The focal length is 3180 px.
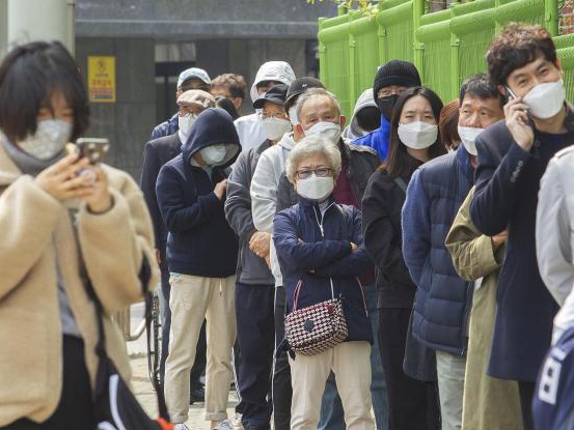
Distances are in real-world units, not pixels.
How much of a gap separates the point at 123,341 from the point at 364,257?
21.4 feet

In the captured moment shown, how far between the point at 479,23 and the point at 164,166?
224cm

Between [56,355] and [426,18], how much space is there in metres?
12.5

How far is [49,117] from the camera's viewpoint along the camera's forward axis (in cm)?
897

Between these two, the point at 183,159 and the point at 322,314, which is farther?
the point at 183,159

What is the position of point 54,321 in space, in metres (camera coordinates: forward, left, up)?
(8.79, 0.64, -0.30)

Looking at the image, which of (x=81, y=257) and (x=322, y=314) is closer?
(x=81, y=257)

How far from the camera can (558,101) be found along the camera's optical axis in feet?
37.2

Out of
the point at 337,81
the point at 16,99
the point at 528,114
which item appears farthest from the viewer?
the point at 337,81

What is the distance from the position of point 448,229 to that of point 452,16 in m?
6.50

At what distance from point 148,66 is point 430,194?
129 ft

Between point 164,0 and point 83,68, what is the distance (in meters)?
1.71

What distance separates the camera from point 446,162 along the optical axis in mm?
13346

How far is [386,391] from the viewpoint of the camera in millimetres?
15516

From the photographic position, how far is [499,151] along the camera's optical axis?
11626 millimetres

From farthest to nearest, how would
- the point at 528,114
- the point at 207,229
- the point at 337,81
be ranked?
the point at 337,81 > the point at 207,229 > the point at 528,114

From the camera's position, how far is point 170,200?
19100 millimetres

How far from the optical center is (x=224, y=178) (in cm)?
1978

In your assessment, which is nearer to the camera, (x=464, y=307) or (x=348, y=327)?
(x=464, y=307)

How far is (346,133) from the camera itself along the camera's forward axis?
19.8 m

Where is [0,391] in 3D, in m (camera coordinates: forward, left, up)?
(8.67, 0.78, -0.48)

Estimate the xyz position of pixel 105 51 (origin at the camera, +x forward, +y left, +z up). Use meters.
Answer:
(51.92, 2.96, 2.67)

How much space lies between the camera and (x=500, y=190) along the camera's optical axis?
1126 cm
